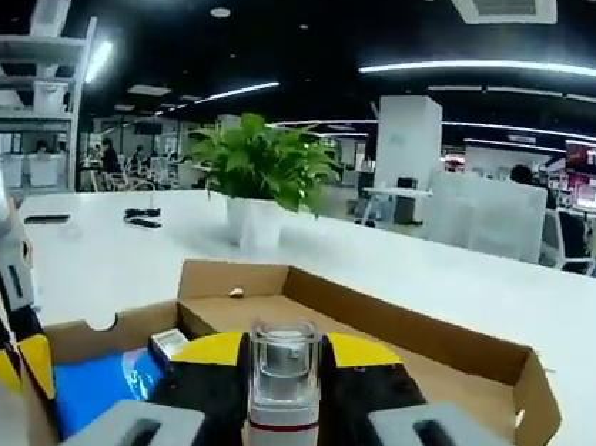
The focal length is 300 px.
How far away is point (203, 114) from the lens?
5127 mm

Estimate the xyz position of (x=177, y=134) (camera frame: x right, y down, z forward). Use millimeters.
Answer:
(-2217, -1622, 5068)

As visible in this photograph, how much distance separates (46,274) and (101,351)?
0.360m

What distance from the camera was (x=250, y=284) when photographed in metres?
0.336

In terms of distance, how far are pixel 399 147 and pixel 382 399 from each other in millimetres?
5685

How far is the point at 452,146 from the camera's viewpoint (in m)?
5.022

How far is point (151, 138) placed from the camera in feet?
16.253

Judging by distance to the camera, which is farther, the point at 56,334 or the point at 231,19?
the point at 231,19

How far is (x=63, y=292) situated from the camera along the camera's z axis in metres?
0.366

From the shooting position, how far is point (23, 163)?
147.7 centimetres

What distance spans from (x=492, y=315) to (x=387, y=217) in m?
4.392

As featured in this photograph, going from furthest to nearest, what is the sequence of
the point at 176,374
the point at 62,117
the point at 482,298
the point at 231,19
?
the point at 231,19 > the point at 62,117 > the point at 482,298 > the point at 176,374

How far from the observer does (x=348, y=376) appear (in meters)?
0.078

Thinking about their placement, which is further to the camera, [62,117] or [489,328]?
[62,117]

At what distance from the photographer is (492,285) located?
1.923 ft

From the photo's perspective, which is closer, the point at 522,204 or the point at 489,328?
the point at 489,328

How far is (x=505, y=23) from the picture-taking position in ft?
6.245

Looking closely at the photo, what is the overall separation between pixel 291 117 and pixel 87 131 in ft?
12.677

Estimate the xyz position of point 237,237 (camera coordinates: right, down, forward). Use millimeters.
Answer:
(-156, 38, 771)

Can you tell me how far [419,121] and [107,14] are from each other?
17.437 ft

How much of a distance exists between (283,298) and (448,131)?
5.824m

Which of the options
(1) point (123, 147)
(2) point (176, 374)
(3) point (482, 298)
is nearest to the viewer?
(2) point (176, 374)

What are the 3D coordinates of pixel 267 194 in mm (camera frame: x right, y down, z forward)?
(-72, -68, 710)
